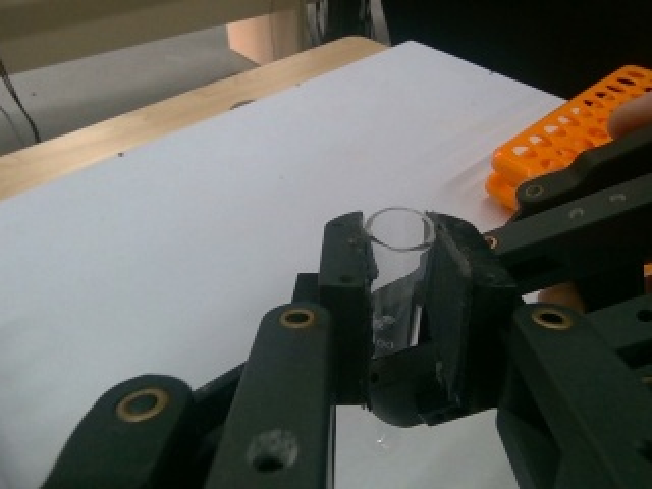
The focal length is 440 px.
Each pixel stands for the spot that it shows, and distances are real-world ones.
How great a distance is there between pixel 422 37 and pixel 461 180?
1119mm

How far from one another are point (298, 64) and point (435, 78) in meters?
0.177

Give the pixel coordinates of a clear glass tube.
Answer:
[398,269]

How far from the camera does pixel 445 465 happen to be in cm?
20.6

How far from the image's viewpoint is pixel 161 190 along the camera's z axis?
355 millimetres

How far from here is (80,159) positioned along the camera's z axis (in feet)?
1.371

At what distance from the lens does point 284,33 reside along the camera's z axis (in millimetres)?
1756

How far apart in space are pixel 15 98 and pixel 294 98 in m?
1.207

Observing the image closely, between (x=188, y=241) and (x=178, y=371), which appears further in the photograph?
(x=188, y=241)

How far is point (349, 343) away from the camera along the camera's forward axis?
0.082 m

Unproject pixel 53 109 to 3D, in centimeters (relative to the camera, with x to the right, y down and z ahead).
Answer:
(-107.3, -53.6, 179.8)

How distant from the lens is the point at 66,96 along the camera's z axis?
6.145ft

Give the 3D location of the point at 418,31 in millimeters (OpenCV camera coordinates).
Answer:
(279, -640, 1311)

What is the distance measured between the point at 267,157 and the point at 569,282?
0.991 ft

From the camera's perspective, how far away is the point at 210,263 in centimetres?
29.9

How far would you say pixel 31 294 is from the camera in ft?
0.922

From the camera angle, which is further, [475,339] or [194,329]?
[194,329]

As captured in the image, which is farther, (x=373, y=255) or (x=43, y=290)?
(x=43, y=290)
